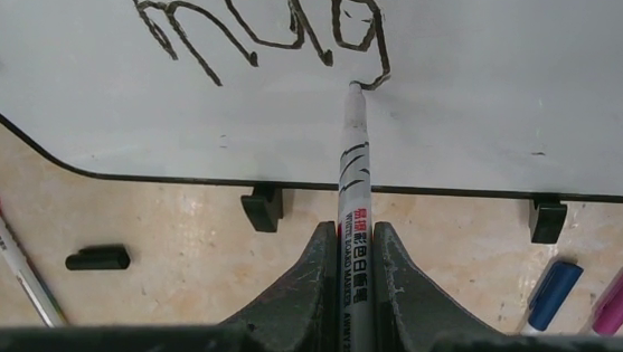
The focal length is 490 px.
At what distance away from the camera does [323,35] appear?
0.551ft

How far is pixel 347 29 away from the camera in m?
0.16

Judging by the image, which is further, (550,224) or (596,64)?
(550,224)

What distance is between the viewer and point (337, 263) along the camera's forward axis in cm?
10.9

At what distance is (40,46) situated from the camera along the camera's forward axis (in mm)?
204

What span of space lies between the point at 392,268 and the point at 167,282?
258 mm

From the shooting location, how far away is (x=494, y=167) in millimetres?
216

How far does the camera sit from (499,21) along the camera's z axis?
14.7cm

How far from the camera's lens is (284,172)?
0.26 m

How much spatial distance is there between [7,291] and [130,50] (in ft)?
0.85

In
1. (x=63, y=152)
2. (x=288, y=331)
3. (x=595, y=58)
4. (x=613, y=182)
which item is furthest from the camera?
(x=63, y=152)

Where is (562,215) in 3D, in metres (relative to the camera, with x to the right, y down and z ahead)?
(0.120, 0.019, 0.219)

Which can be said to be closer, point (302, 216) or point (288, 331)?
point (288, 331)

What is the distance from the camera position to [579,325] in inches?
10.06

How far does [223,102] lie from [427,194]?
114mm

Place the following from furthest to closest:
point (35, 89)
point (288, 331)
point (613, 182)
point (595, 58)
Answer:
point (35, 89) → point (613, 182) → point (595, 58) → point (288, 331)

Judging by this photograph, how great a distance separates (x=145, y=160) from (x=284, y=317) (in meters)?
0.21

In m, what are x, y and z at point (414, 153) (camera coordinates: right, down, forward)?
(0.048, -0.010, 0.219)

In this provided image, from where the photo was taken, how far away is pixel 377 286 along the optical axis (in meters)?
0.10

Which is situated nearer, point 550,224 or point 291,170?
point 550,224

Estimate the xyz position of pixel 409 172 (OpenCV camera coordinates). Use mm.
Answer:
(49, -2, 234)

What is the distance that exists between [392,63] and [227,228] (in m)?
0.17

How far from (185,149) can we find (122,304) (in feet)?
0.48
